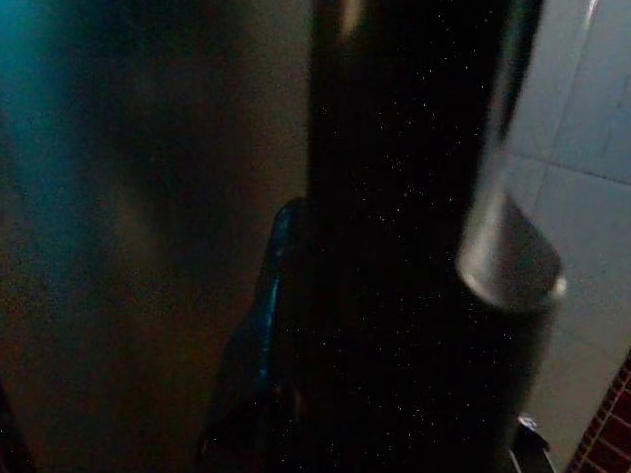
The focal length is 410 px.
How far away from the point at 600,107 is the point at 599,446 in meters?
0.468

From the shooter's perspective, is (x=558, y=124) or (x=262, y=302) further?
(x=558, y=124)

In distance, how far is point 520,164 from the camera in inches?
22.73

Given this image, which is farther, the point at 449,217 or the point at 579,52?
the point at 579,52

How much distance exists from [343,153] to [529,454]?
0.059m

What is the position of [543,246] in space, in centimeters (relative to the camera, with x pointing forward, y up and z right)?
(6.6, -0.2, 3.7)

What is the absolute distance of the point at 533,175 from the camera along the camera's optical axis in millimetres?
567

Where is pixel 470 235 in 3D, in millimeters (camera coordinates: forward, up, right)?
(62, 0, 24)

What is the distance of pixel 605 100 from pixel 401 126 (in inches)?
21.75

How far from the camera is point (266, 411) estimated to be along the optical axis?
60 mm

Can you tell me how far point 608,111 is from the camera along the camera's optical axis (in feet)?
1.566

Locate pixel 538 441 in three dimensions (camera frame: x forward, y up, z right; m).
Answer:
(0.071, -0.036, 0.039)

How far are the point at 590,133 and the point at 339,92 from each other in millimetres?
561

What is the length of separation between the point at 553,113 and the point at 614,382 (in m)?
0.368

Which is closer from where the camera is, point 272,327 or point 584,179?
point 272,327

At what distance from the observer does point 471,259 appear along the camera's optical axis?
62mm

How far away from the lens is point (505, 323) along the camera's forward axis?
6.1 cm

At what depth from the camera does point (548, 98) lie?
20.79 inches

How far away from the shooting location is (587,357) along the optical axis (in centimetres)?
56.6

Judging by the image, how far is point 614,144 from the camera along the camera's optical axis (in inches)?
18.88
